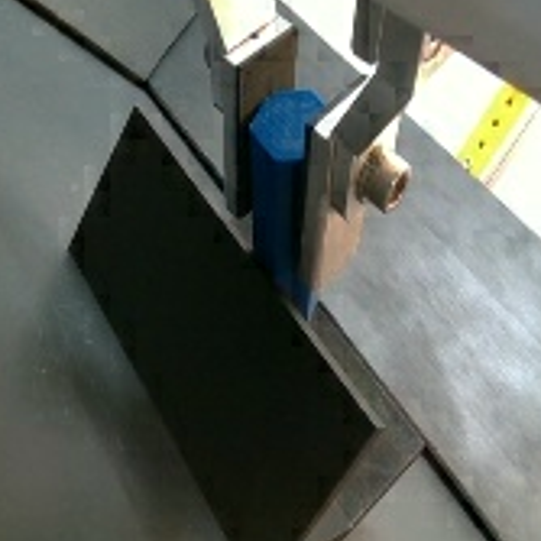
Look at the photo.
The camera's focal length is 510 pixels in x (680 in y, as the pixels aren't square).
[request] Verify: the spot at pixel (208, 351) has smaller depth from the camera than the spot at pixel (425, 422). (Y/N)
[reply] Y
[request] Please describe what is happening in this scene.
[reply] Metal gripper jaws are holding a blue, many-sided piece upright. Beside it is a black, flat-faced object, and the surfaces around them are dark grey. A bright area with a yellow strip marked with dark dots shows in the upper right.
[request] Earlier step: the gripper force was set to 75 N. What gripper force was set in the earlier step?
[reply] 75 N
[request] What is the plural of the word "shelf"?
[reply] Shelves
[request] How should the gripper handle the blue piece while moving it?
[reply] Hold it firmly and move slowly.
[request] Camera-to-peg at (276, 166) range? Use a full sentence.
[reply] The distance between the lens and the peg at (276, 166) is 13.2 cm.
